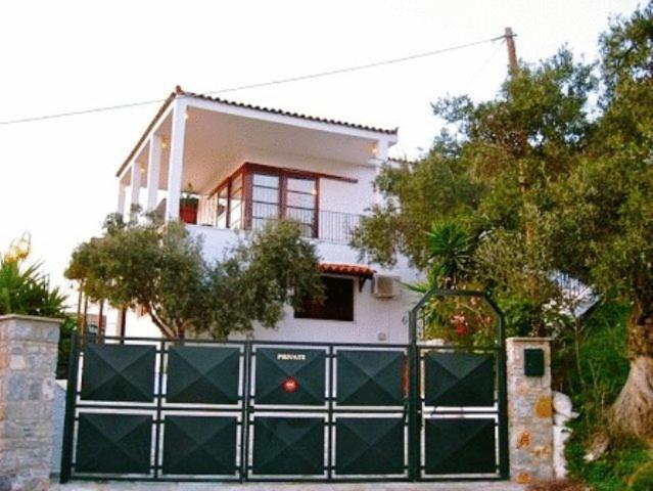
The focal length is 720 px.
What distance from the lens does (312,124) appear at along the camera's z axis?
718 inches

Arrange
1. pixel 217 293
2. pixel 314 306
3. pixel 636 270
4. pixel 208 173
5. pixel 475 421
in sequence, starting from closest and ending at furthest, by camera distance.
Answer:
1. pixel 636 270
2. pixel 475 421
3. pixel 217 293
4. pixel 314 306
5. pixel 208 173

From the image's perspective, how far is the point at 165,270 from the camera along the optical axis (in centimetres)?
1480

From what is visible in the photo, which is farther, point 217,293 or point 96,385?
point 217,293

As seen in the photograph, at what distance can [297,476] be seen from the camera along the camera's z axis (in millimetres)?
8633

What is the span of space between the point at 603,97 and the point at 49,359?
26.0ft

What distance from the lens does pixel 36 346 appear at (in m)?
7.94

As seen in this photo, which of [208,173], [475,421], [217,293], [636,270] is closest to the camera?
[636,270]

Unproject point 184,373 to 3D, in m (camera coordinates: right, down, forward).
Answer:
(-1.70, 1.54, 8.70)

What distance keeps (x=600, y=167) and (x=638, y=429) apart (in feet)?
10.3

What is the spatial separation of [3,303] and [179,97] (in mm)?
8788

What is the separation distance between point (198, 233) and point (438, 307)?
6.82 metres

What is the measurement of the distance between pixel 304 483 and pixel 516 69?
643 centimetres

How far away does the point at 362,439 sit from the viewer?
8812 mm

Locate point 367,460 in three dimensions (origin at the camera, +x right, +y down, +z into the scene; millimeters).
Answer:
(496, 2612, 8797)

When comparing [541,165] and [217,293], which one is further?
[217,293]

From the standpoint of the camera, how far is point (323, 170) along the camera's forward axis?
811 inches

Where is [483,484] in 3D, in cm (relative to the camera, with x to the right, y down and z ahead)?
(191, 289, 878)

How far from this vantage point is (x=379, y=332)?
18922 mm

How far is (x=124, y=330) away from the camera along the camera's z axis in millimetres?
20234

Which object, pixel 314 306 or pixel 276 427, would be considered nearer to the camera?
pixel 276 427

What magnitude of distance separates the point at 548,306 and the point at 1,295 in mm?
7300

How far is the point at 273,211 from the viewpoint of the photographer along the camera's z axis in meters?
19.6
